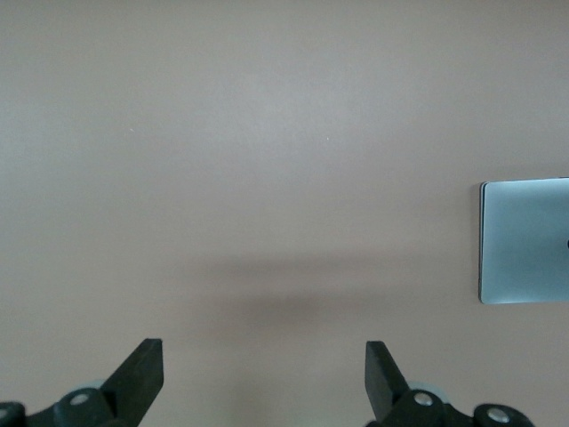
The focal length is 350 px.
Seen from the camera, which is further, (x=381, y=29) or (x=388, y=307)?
(x=388, y=307)

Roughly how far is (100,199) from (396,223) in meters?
0.508

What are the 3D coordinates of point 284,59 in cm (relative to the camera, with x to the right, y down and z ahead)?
(-0.4, -25.5, 55.4)

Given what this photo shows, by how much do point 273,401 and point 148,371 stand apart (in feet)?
1.840

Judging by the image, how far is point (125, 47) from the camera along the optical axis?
55.9 cm

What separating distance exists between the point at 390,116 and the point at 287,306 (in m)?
0.363

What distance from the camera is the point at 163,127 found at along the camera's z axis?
0.572 metres

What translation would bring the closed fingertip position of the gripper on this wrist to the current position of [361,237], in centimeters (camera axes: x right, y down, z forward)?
(13.6, -2.9, 42.0)

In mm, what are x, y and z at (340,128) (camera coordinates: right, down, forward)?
(88, -146, 564)

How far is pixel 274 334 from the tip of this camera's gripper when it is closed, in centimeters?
46.8

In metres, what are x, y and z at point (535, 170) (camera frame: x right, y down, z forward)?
(0.410, -0.078, 0.563)

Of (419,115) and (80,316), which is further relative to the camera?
(80,316)

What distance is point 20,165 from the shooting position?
0.587 meters

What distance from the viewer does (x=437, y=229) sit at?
57.9 cm

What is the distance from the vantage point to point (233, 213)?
0.586 metres

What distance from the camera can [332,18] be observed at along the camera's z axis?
544 millimetres

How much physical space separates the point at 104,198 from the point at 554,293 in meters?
0.785

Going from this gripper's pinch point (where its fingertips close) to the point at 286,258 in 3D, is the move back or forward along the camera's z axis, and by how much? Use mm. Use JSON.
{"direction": "forward", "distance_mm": 428}

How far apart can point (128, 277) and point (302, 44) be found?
495 millimetres

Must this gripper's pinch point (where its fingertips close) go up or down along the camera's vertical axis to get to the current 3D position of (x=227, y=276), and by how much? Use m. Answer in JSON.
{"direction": "down", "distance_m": 0.040}

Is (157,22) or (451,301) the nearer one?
(157,22)

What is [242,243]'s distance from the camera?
1.941 ft

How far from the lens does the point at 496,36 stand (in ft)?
1.772

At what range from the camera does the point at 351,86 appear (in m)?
0.556

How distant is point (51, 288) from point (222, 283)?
312mm
